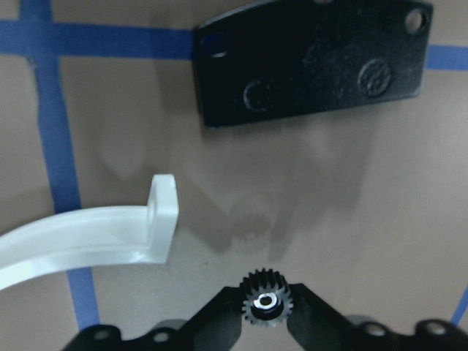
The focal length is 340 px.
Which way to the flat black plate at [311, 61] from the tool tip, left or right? right
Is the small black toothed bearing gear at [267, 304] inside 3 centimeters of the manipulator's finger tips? yes
